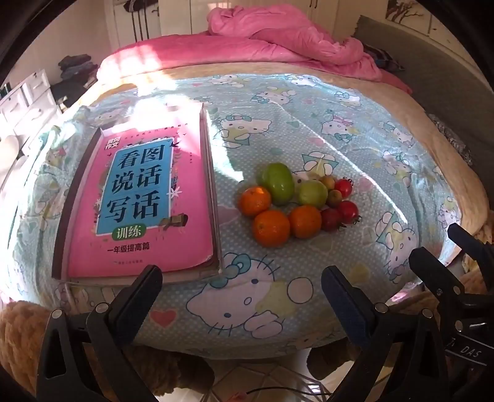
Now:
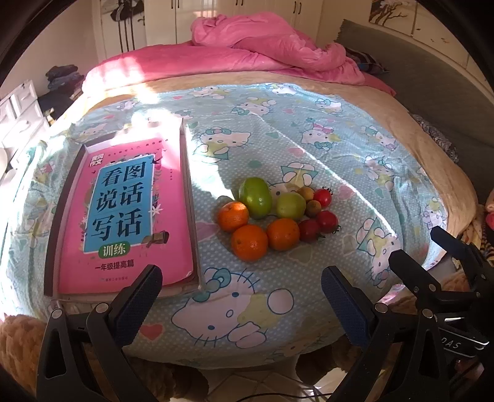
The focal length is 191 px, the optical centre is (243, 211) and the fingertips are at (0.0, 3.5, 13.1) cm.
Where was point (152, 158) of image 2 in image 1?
[171, 141]
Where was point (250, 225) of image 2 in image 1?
[272, 211]
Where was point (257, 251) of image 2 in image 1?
[279, 237]
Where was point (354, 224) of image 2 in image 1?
[373, 216]
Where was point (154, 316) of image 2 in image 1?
[168, 302]
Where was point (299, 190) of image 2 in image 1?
[320, 179]
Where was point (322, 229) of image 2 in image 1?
[343, 219]
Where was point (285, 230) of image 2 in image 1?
[308, 217]
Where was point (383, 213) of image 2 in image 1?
[401, 207]
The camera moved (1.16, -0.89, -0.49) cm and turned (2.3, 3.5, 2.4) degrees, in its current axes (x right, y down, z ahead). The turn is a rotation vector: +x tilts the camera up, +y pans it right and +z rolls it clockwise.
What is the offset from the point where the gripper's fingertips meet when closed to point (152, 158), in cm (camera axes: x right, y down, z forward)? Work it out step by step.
In image 1: (171, 141)
Lens distortion: too large to triangulate
Depth by eye: about 28.2 cm
Right of the camera: about -15.1 cm
Down from the camera: about -8.9 cm
From the fingertips = (right, down, depth) - fingertips = (-15.1, -8.9, 28.2) - (0.0, 3.5, 13.1) = (-15.1, -12.4, 15.1) cm
If I closed now, would that point be between the fingertips? no
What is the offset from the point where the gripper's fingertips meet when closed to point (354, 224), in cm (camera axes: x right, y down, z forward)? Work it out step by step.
In image 1: (373, 216)
Lens distortion: too large to triangulate
Depth by eye: about 23.9 cm
Right of the camera: about 15.8 cm
Down from the camera: about 1.8 cm
From the fingertips = (right, down, depth) - fingertips = (15.8, 1.8, 23.9) - (0.0, 3.5, 13.1) = (15.8, -1.7, 10.8) cm
If I closed now, would that point be between the fingertips? no
